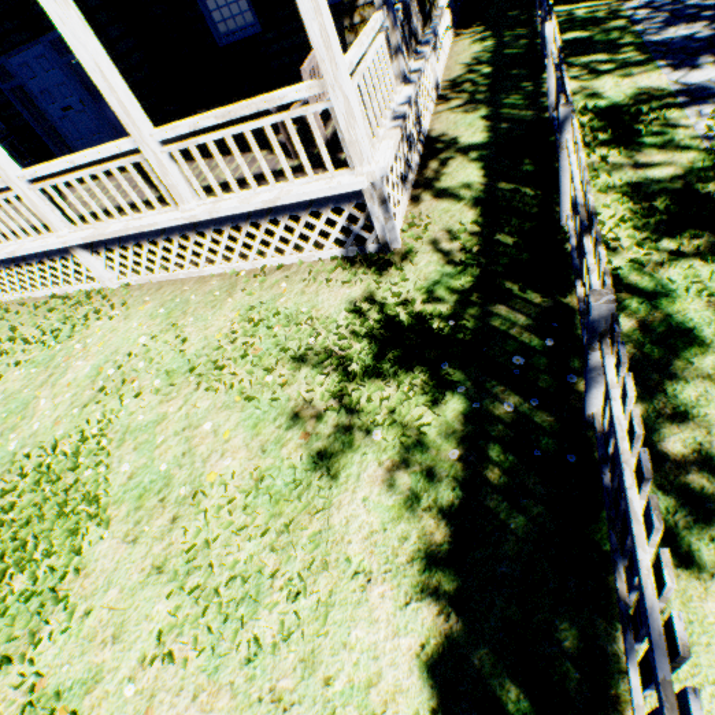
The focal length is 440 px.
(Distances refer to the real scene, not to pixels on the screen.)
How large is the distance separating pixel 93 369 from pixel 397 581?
504cm

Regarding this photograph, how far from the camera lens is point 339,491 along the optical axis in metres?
3.62

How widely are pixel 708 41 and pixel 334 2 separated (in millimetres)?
6022

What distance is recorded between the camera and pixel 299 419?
166 inches

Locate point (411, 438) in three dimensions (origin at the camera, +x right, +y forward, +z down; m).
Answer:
(0.45, 3.70, 0.67)

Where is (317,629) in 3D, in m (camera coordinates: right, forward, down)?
(-0.27, 3.02, 1.80)

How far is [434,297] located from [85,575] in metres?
4.15

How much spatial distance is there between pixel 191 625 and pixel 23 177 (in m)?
6.19

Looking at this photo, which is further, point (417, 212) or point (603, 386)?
point (417, 212)

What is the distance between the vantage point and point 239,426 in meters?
4.43

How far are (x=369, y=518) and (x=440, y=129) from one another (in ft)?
21.7

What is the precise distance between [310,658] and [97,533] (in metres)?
2.44

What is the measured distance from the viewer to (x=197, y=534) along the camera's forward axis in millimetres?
3768

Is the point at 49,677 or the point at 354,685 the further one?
the point at 49,677

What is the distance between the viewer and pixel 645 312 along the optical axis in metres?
3.74

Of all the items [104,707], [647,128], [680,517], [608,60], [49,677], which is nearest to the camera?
[680,517]

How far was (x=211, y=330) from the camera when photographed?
5.66 meters

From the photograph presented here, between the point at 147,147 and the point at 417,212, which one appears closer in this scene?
the point at 147,147

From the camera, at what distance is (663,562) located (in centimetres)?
157

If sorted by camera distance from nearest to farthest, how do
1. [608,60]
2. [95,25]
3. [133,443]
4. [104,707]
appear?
[104,707], [133,443], [608,60], [95,25]

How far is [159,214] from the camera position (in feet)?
19.3

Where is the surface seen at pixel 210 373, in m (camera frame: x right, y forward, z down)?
(-1.69, 5.05, 0.17)

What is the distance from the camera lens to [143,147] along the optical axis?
506 cm
